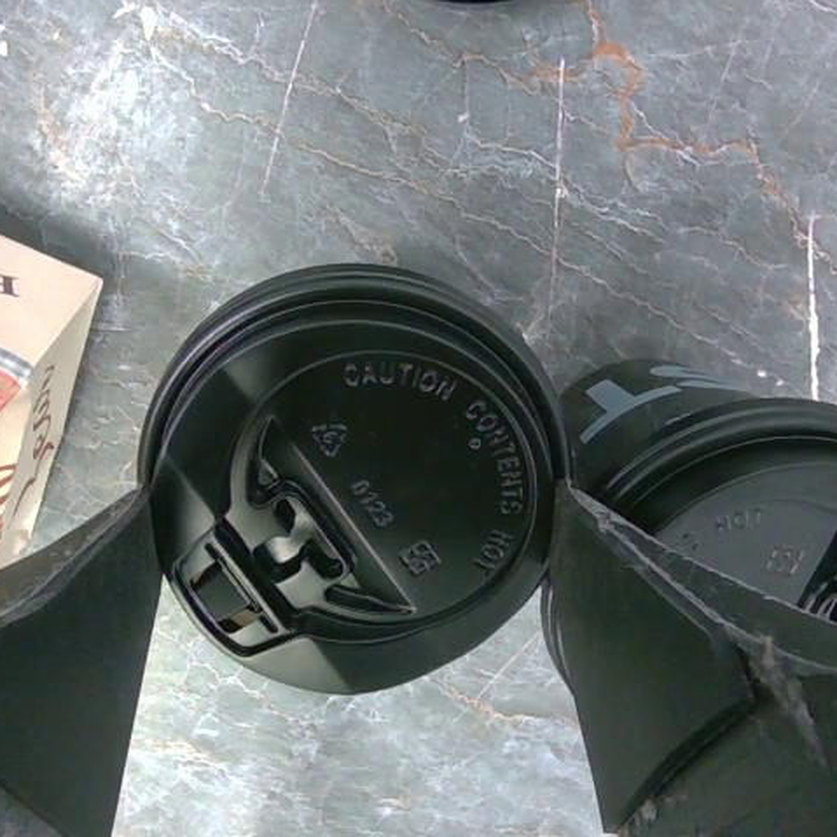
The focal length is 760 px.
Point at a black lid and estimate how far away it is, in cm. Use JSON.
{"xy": [355, 456], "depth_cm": 14.2}
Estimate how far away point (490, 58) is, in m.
0.21
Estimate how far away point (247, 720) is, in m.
0.29
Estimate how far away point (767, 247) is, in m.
0.23
